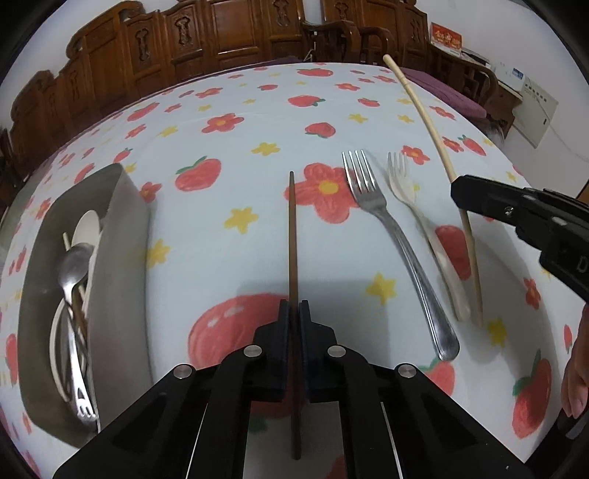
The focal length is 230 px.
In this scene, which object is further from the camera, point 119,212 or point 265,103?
point 265,103

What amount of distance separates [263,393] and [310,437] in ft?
0.21

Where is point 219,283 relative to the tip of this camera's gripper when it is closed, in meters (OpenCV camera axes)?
(-0.049, -0.013, 0.011)

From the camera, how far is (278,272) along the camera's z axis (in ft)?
0.48

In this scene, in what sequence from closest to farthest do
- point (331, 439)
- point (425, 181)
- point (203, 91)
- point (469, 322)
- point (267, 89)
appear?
point (331, 439), point (469, 322), point (425, 181), point (267, 89), point (203, 91)

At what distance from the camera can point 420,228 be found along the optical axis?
0.16 meters

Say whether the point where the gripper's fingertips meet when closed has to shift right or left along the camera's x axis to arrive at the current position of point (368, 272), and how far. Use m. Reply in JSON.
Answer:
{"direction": "right", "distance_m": 0.049}

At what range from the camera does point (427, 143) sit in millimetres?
227

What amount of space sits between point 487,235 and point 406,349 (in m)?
0.14

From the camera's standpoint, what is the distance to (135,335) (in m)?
0.11

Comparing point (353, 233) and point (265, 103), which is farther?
point (265, 103)

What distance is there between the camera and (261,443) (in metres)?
0.09

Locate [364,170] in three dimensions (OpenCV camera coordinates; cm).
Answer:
(6.1, -6.9, 18.1)

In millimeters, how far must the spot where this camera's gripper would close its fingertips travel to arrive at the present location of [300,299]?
8

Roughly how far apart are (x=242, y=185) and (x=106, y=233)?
0.390 feet

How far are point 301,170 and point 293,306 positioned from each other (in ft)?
0.40

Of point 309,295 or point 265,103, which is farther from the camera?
point 265,103

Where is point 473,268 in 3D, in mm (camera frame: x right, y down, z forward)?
(111, 11, 107)

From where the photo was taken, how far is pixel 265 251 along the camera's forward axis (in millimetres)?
153

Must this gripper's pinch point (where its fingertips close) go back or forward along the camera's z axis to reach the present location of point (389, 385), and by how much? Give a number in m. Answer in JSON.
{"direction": "back", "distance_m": 0.067}

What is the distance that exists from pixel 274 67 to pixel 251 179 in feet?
1.44

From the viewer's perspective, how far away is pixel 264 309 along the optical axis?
0.435 ft

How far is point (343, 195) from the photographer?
178 mm

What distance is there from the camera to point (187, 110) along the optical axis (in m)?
0.29

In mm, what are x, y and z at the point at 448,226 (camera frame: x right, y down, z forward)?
(133, -21, 161)

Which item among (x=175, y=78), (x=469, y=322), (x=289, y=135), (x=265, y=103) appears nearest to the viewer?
(x=469, y=322)

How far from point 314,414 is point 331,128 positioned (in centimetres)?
27.1
